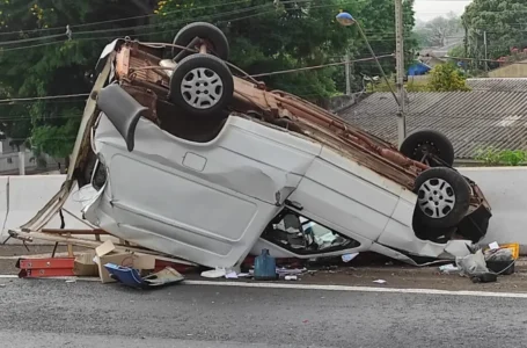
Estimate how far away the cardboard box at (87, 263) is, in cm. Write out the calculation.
Opposite edges: (73, 266), (98, 266)
True size ~ 24.9 cm
Apparent size = 98 - 73 = 25 px
Focal length ~ 710 px
Depth = focal length * true size / apparent size = 710 * 24.9 / 25 = 707.2 cm
